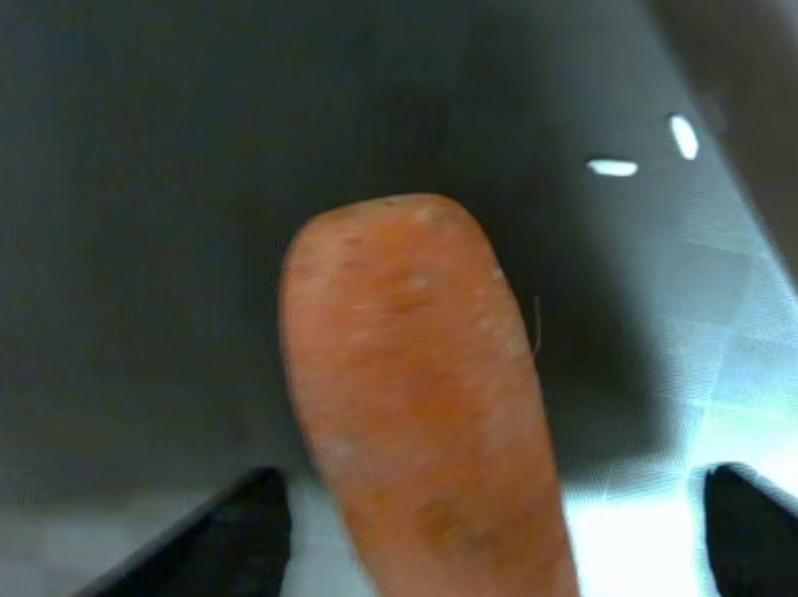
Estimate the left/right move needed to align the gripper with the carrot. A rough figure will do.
Left: 1 centimeter
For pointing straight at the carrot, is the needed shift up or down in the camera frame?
Up
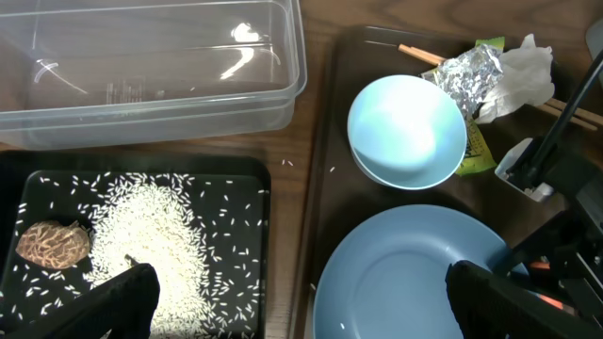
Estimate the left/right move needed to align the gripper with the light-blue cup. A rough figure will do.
Right: 12 centimeters
